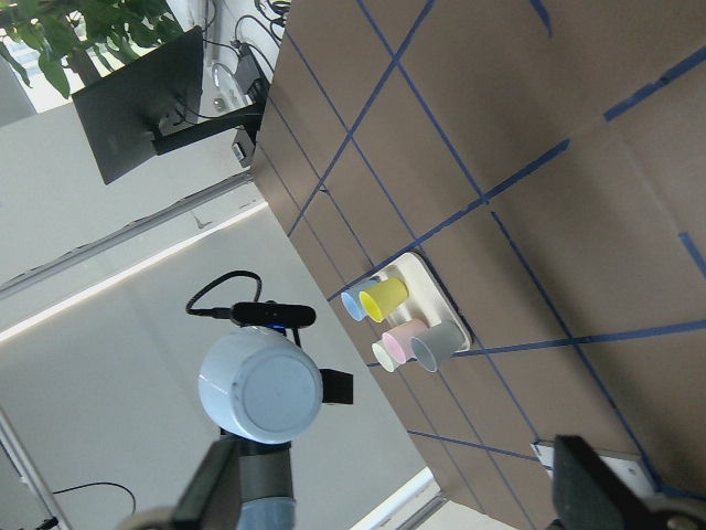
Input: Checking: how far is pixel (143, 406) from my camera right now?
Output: 2366 millimeters, roughly.
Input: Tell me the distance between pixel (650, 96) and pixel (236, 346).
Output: It comes to 429 millimeters.
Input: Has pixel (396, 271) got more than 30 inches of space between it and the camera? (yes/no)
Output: Yes
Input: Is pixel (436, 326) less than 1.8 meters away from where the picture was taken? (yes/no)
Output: Yes
